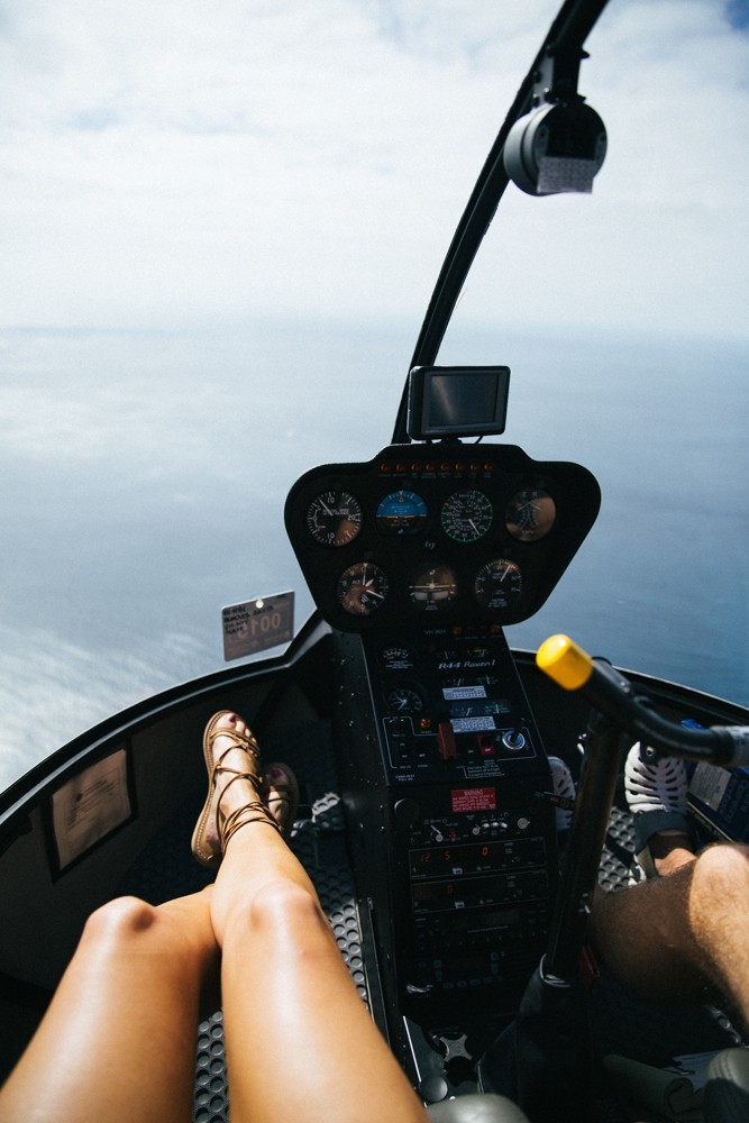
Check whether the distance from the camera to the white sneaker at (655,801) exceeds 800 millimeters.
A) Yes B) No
A) Yes
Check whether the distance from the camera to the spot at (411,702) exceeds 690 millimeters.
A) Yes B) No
A) Yes
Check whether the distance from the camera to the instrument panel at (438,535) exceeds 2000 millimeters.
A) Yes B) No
B) No
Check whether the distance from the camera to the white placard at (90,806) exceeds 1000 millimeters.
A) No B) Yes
B) Yes
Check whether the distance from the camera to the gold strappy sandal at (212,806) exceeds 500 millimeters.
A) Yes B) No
A) Yes
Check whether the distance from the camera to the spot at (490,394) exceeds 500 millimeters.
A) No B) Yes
B) Yes
